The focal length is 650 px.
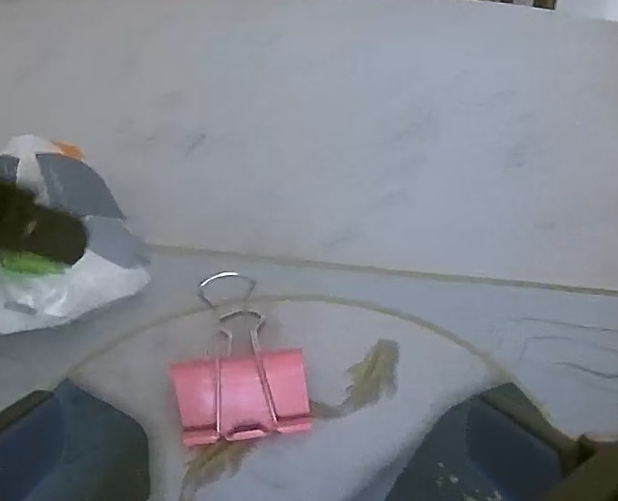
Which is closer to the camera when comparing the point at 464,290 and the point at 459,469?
the point at 459,469

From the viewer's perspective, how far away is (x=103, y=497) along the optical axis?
23.4 cm

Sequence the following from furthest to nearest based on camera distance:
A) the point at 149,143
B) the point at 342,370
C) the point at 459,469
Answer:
the point at 149,143
the point at 342,370
the point at 459,469

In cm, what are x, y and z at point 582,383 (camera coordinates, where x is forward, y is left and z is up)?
(25.8, -11.7, -5.6)

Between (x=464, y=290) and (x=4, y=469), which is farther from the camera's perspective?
(x=464, y=290)

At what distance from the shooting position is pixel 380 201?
34.1cm

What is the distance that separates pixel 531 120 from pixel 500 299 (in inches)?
5.76

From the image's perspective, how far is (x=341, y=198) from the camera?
344mm

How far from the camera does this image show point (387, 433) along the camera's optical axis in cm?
25.0

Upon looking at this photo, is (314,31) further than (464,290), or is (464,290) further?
(314,31)

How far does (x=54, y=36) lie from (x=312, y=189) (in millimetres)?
304

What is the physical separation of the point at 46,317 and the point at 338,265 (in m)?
0.138

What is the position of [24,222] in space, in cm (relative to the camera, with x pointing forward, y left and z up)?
(17.1, 7.9, 0.8)

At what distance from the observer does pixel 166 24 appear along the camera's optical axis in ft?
1.633

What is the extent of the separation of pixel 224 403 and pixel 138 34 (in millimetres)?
351

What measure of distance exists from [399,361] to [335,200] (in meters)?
0.104

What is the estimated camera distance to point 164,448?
0.249 metres

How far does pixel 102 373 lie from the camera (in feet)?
0.900

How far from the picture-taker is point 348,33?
0.463m

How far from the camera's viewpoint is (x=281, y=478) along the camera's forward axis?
0.238 meters

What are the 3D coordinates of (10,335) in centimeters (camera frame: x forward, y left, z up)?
(29.1, 14.4, -4.1)

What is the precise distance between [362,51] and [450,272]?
0.687 ft

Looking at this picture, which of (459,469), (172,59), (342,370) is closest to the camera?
(459,469)
